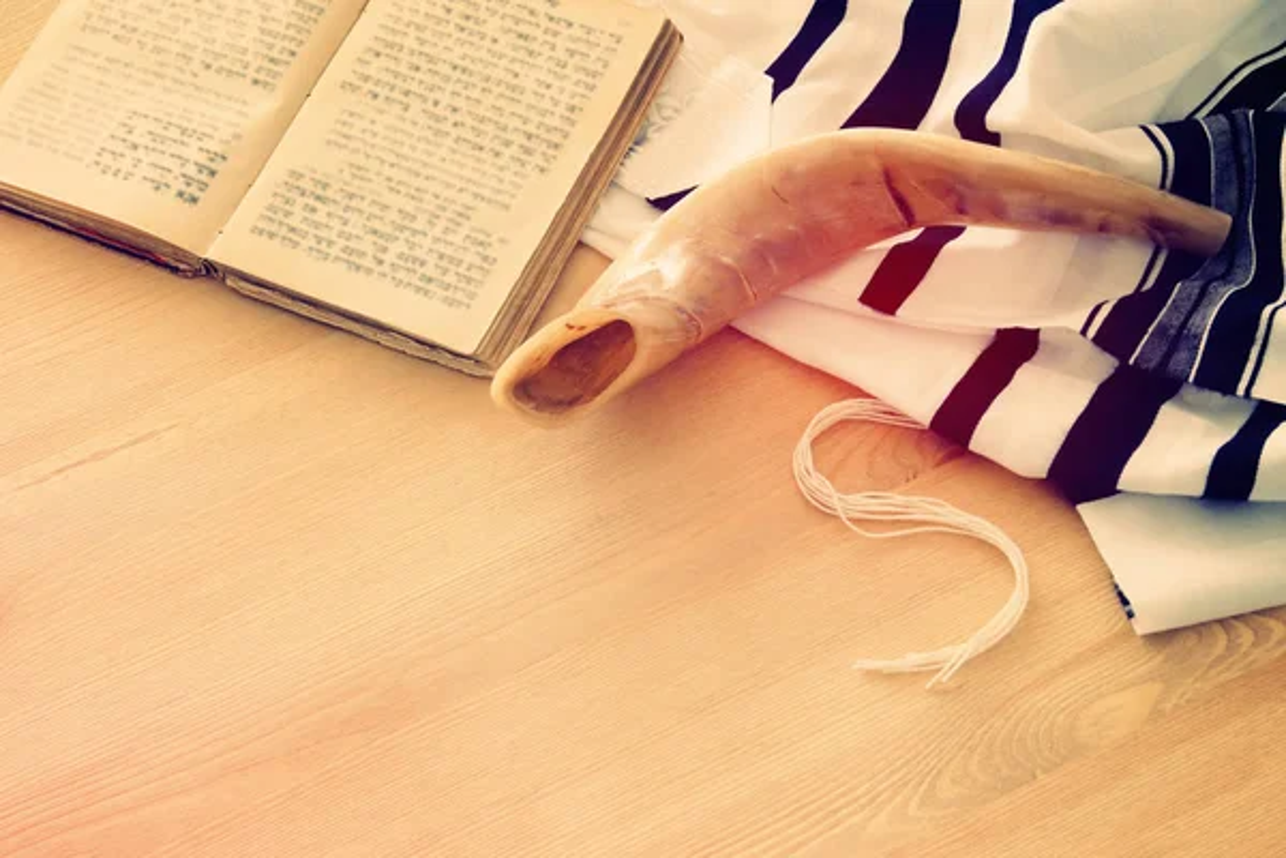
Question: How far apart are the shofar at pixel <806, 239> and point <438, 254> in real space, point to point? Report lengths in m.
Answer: around 0.169 metres

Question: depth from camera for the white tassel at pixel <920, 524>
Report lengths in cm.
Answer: around 70.9 centimetres

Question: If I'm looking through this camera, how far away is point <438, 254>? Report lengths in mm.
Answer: around 755 millimetres

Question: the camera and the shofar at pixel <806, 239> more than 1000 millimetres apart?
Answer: no

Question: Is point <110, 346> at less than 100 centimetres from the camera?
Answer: yes

